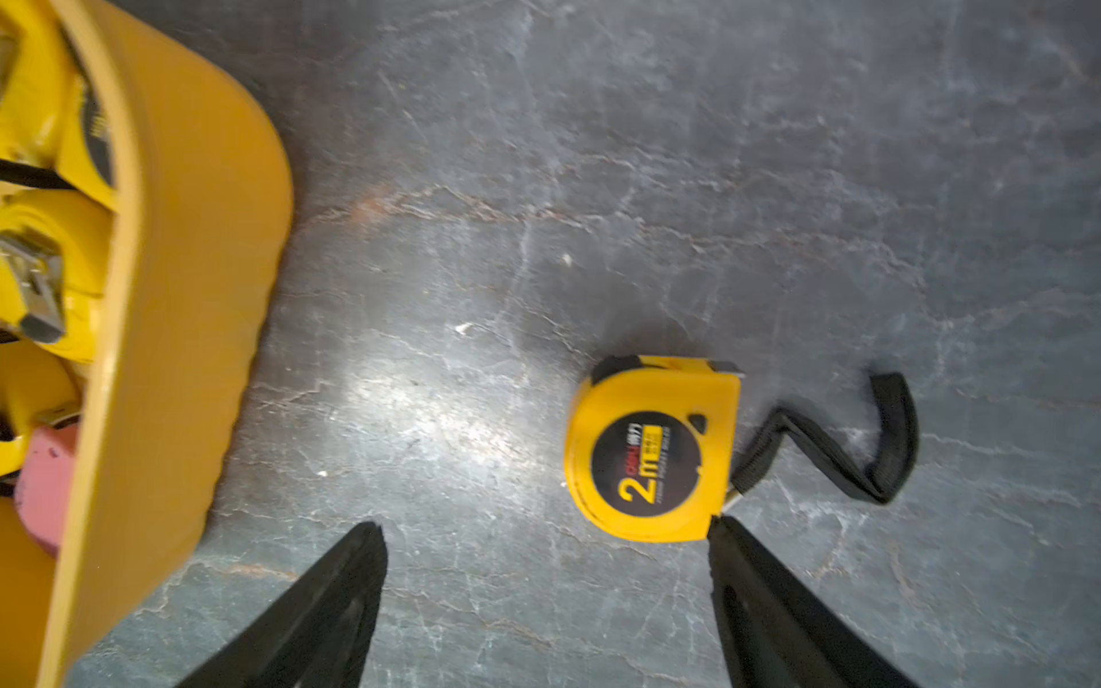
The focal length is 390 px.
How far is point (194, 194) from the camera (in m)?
0.104
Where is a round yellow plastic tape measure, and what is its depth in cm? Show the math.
Position in the image: (655, 407)
Opposite edges: (567, 437), (730, 457)
Span in pixels = √((730 - 567)² + (457 - 437)²) = 164 px
Real span ≈ 5.2 cm
Depth = focal length · real span / span in pixels = 390 · 5.2 / 164 = 12.4 cm
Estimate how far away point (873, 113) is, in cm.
12.1
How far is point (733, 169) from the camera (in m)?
0.129
